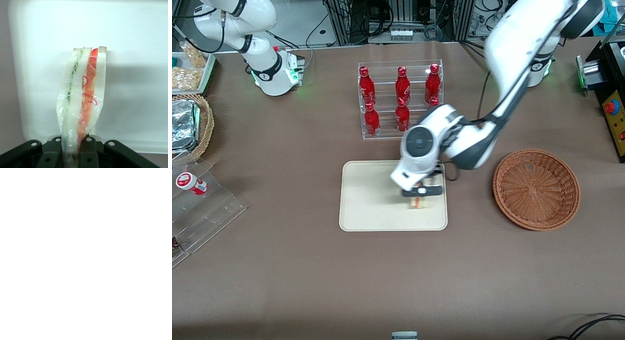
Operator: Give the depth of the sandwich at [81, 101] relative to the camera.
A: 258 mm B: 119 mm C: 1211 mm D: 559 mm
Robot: B
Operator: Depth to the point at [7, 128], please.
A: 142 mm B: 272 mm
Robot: B
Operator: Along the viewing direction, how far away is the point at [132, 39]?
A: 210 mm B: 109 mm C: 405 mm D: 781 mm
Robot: A
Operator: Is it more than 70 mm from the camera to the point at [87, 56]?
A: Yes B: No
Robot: A
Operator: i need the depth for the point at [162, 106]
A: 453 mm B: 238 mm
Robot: B
